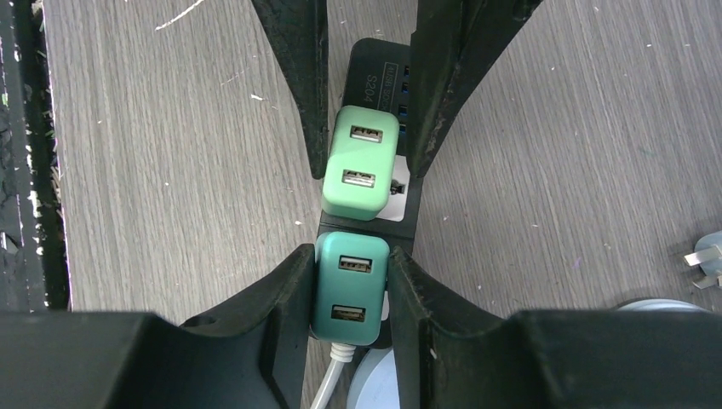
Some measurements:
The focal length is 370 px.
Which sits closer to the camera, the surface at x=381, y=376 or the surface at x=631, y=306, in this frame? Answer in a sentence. Weighing the surface at x=381, y=376 against the surface at x=631, y=306 for camera distance, the nearer is the surface at x=381, y=376.
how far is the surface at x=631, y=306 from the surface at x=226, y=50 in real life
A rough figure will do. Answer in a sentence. The surface at x=226, y=50 and the surface at x=631, y=306 sit about 0.28 m from each other.
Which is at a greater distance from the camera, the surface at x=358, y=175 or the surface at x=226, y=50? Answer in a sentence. Of the pair the surface at x=358, y=175 and the surface at x=226, y=50, the one farther out is the surface at x=226, y=50.
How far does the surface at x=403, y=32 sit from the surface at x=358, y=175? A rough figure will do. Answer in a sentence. The real-world distance between the surface at x=358, y=175 and the surface at x=403, y=32 is approximately 0.14 m.
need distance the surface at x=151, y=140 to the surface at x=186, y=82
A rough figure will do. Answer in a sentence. The distance from the surface at x=151, y=140 to the surface at x=186, y=82 is 0.04 m.
